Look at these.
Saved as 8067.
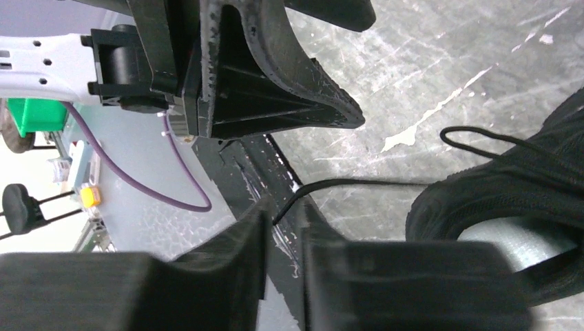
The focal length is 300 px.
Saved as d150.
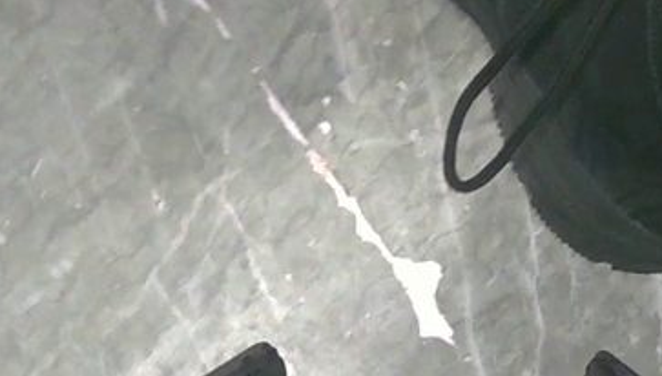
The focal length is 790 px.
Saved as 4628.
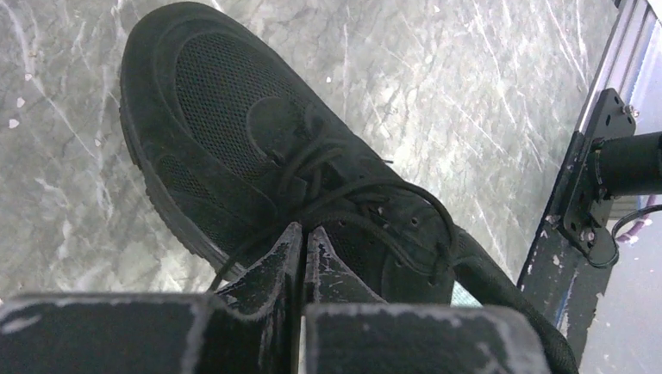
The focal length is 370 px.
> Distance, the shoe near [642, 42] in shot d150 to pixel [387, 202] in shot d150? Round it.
Around 0.11 metres.
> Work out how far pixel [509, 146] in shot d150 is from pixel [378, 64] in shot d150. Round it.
~0.05 metres
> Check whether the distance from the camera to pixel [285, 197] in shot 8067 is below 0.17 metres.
No
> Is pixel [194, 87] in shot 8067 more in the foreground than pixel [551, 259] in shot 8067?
Yes
